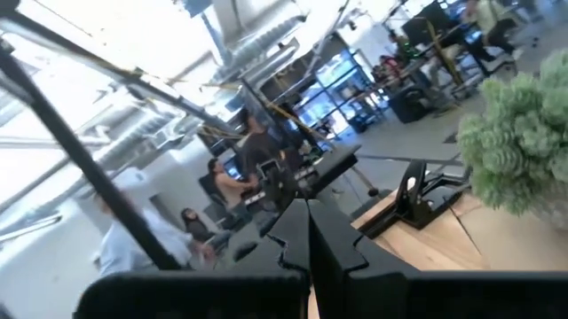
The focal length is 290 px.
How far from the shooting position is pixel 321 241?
80 millimetres

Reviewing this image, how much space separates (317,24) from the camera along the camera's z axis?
5088 mm

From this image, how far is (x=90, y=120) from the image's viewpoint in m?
3.987

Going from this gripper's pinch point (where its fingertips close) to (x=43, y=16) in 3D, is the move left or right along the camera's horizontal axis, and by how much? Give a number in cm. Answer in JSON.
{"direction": "left", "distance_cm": 184.1}

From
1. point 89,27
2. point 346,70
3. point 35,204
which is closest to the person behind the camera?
point 89,27

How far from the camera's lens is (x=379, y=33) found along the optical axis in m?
5.005

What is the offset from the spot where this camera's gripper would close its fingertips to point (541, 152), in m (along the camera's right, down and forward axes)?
(0.175, -0.025, 0.095)

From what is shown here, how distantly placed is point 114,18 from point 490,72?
515.0cm

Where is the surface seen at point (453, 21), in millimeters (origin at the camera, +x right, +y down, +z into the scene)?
(2685, -2187, 4455)

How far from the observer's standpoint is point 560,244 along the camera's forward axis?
0.258 meters

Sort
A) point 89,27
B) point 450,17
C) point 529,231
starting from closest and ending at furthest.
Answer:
point 529,231
point 89,27
point 450,17

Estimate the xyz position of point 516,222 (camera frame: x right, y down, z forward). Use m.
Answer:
(0.254, 0.066, 0.309)

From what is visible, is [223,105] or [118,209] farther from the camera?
[223,105]

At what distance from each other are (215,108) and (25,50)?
8.544ft

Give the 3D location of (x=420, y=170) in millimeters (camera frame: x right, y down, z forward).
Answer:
(335, 21, 696)

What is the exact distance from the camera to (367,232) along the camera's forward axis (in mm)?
804

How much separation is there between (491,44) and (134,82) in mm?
5021

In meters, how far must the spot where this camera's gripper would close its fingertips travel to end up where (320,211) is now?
0.013

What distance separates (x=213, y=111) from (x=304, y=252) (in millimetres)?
5072

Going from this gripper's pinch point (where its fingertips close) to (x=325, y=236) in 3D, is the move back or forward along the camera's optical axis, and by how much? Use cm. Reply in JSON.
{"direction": "back", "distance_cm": 3.1}

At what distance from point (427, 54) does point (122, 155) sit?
5243 mm

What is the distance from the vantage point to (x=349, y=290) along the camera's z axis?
6.1 centimetres

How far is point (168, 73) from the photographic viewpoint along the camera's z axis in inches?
161.59

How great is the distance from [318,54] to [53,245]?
5158mm

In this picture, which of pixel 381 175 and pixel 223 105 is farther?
pixel 223 105

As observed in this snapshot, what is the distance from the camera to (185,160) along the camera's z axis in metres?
4.945

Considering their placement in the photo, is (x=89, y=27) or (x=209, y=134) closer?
(x=89, y=27)
